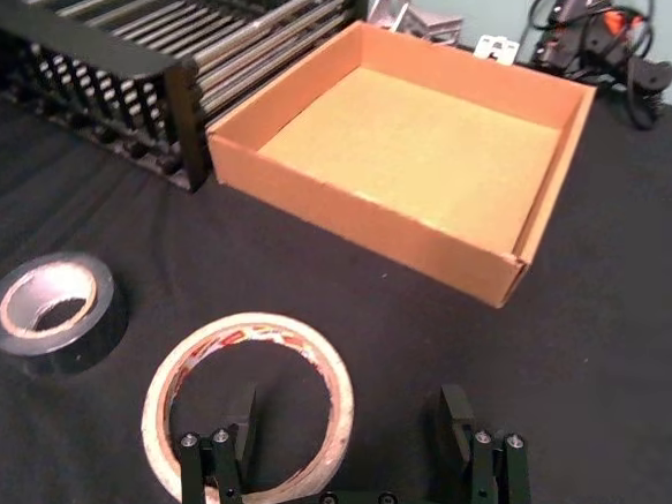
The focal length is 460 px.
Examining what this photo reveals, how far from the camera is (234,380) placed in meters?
0.215

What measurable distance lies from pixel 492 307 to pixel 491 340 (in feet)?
0.071

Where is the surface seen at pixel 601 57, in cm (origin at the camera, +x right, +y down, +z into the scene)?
(21.6, -15.9, 37.2)

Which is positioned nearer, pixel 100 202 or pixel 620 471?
pixel 620 471

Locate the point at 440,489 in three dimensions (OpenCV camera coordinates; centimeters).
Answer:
(4.4, 9.9, 18.6)

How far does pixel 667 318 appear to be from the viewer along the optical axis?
0.248 m

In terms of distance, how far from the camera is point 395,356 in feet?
0.741

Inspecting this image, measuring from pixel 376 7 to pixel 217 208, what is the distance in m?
0.310

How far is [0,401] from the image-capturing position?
0.666 ft

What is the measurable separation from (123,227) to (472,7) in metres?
0.389

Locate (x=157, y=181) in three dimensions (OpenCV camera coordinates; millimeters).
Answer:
(-121, -48, 308)

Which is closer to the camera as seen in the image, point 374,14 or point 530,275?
point 530,275

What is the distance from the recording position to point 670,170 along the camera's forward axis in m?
0.339

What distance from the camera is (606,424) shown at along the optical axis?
0.207m

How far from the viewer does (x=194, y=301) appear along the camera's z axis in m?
0.244

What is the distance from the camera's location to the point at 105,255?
0.263 meters

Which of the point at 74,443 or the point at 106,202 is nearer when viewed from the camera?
the point at 74,443

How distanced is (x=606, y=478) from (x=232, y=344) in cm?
18.0

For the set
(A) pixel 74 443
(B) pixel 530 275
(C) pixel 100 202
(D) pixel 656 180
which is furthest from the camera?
(D) pixel 656 180

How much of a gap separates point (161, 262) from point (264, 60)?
0.164m

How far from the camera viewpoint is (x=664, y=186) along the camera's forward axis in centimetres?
32.6

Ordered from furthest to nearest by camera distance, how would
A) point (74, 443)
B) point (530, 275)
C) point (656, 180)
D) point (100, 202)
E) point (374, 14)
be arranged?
point (374, 14)
point (656, 180)
point (100, 202)
point (530, 275)
point (74, 443)

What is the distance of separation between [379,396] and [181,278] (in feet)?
0.416
